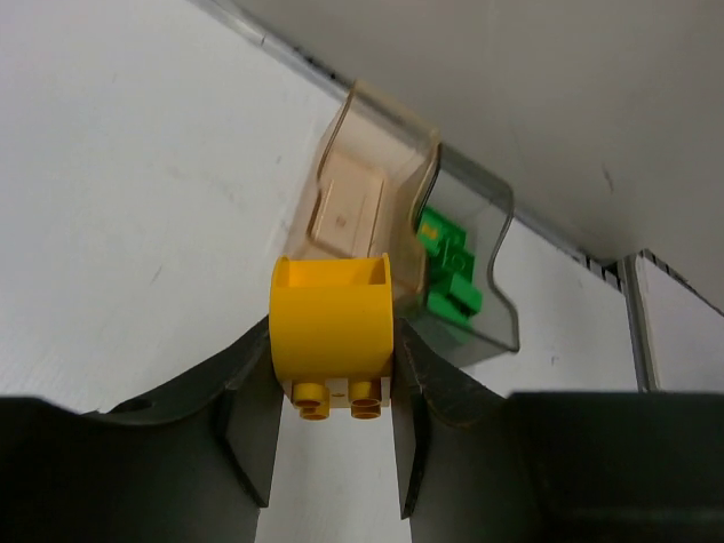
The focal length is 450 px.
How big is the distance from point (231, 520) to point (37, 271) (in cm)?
21.3

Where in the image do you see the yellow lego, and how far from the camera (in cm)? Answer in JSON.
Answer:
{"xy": [331, 328], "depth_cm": 11.5}

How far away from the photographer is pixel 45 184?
25.1 centimetres

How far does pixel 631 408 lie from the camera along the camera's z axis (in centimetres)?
3.3

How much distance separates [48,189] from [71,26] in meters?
0.135

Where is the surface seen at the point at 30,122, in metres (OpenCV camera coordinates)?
(-0.198, -0.089, 0.262)

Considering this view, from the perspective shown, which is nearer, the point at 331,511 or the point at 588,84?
the point at 331,511

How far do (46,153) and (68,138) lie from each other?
0.017 m

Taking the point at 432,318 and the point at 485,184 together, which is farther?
the point at 485,184

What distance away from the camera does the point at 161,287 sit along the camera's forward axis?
10.26 inches

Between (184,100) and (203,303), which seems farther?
(184,100)

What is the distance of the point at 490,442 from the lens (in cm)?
4.3

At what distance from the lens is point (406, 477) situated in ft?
0.290

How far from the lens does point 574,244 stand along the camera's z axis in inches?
23.36

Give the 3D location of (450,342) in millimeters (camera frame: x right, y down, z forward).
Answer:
(59, 48, 304)

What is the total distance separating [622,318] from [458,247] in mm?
274

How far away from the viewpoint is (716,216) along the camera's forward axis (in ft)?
1.786

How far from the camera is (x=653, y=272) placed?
602 millimetres
